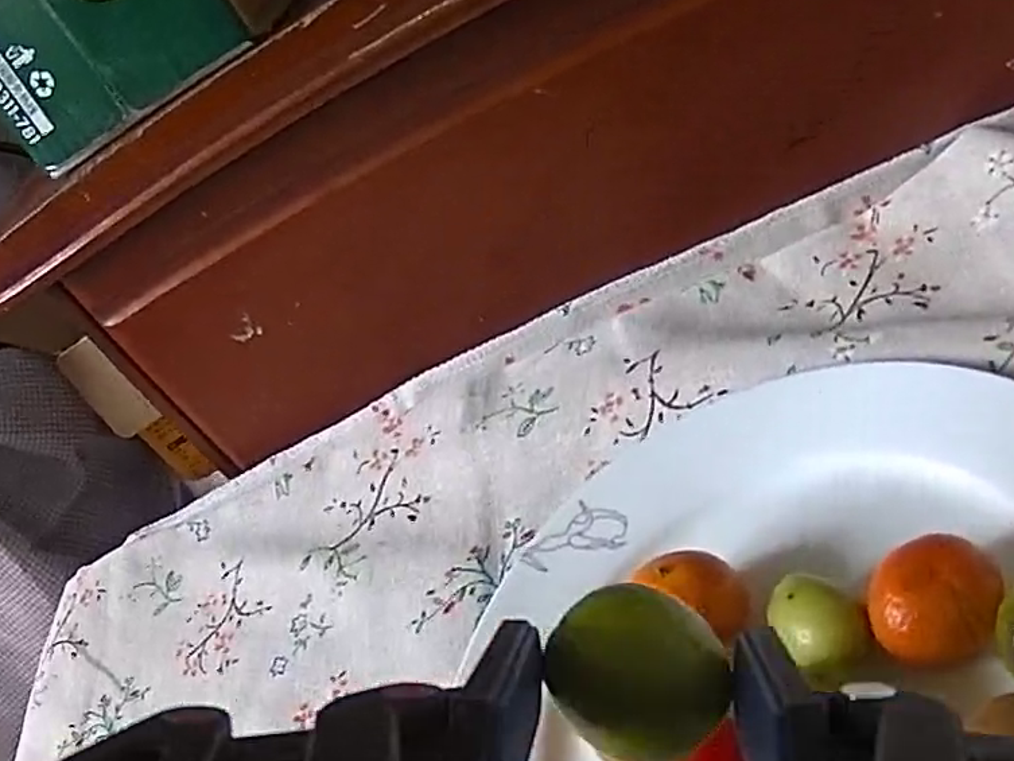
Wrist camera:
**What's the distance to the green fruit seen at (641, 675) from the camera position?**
about 5.4 in

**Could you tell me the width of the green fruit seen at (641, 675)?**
about 1.1 in

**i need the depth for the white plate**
about 11.5 in

